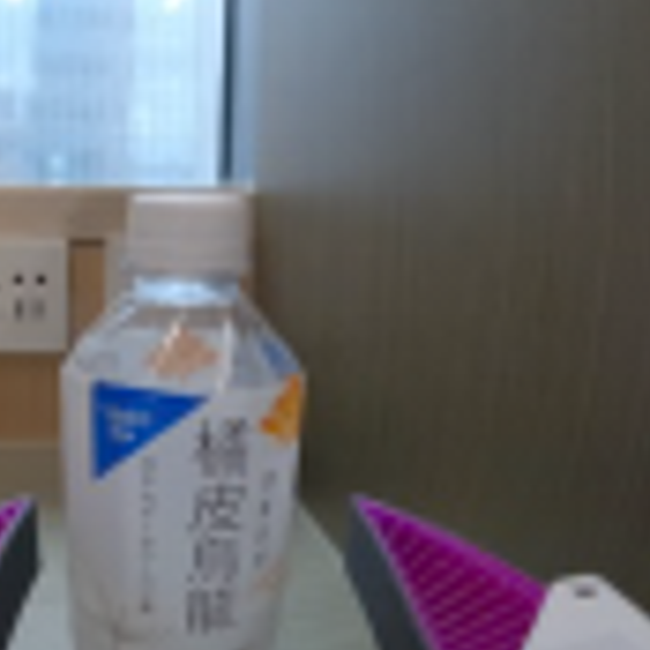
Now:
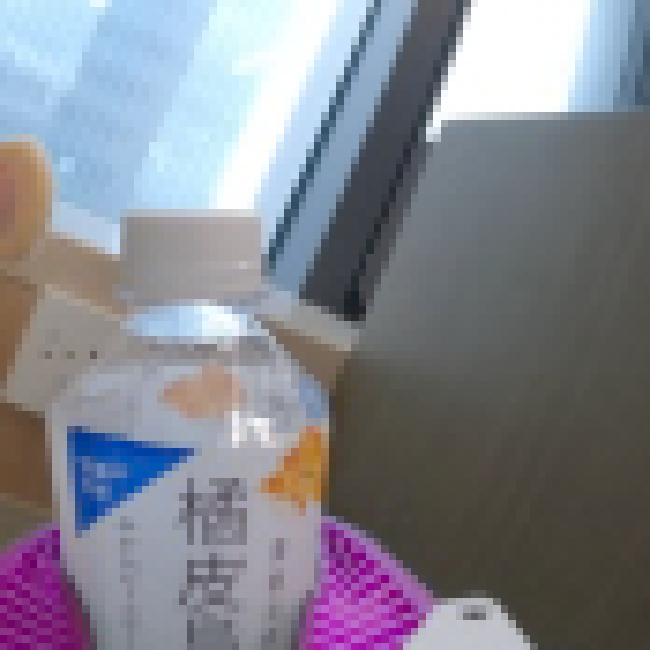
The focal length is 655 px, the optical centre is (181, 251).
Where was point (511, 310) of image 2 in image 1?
[346, 79]
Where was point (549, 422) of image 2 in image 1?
[402, 162]
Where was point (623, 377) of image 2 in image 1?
[443, 83]
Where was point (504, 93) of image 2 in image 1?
out of view
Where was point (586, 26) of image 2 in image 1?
out of view
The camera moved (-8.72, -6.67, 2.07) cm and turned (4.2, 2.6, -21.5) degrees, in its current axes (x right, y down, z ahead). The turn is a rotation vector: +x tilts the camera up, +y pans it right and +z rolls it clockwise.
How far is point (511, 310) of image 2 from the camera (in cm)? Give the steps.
Same point in image 1: (346, 79)
Lens distortion: too large to triangulate
Estimated depth ≈ 33.9 cm
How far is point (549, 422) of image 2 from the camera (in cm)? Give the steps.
Same point in image 1: (402, 162)
Lens distortion: too large to triangulate
Estimated depth ≈ 28.1 cm
